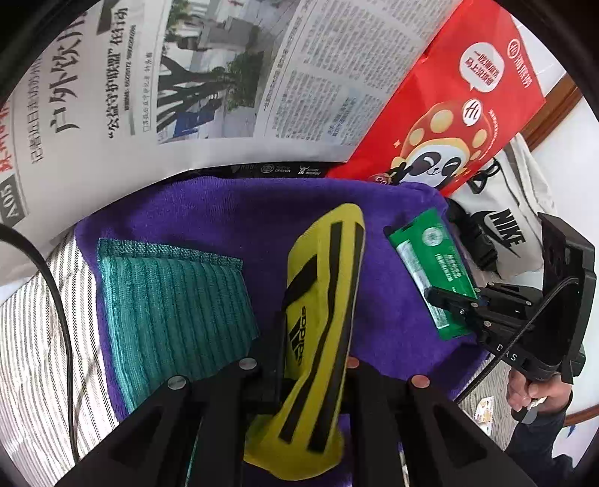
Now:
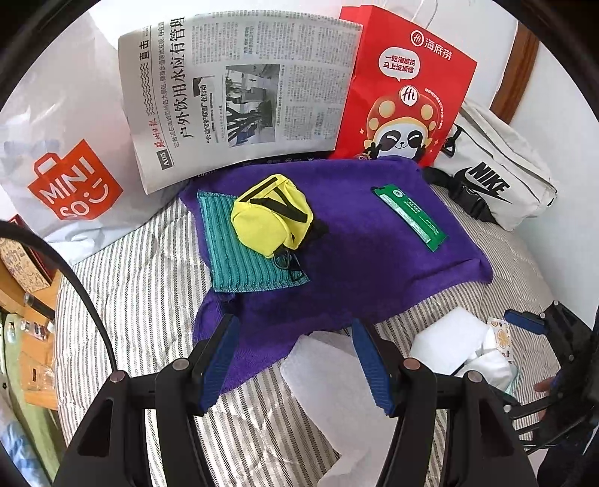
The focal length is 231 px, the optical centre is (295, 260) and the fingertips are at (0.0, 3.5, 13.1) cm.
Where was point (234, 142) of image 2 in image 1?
[168, 134]
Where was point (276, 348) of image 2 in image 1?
out of view
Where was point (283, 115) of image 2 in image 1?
[281, 89]
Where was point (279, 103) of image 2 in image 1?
[280, 61]
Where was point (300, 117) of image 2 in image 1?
[313, 98]
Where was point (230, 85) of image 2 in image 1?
[182, 9]
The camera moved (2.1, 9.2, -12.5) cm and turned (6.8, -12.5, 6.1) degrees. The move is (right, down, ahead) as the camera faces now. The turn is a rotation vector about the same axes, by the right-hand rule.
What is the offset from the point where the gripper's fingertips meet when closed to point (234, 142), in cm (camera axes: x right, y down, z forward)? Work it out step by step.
Match in image 1: (168, 134)
Lens distortion: too large to triangulate
Depth by eye ~ 24.5 cm
Right of the camera ~ -7.4 cm
Down from the camera ~ -14.2 cm
From the fingertips = (right, down, depth) - fingertips = (-7.4, -14.2, 24.5) - (0.0, 3.5, 13.1) = (-7.4, -17.7, 11.4) cm
If I closed now, would that point be between the fingertips? no
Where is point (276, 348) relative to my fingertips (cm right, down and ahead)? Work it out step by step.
Match in image 1: out of view, so can't triangulate
Depth by eye ~ 18.0 cm
Right of the camera ~ -1.6 cm
Down from the camera ~ 7.3 cm
From the fingertips = (right, down, depth) - fingertips = (-1.6, 7.3, 18.0) - (0.0, 3.5, 13.1) = (-1.6, 3.8, 4.9) cm
If I closed now, would that point be between the fingertips? no
